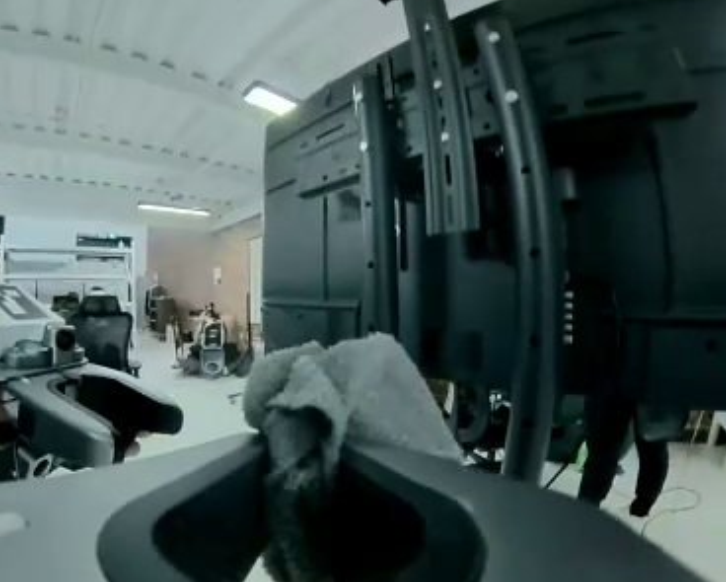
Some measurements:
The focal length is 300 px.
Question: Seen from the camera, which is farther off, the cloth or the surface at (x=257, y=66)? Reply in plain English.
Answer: I'd go with the surface at (x=257, y=66).

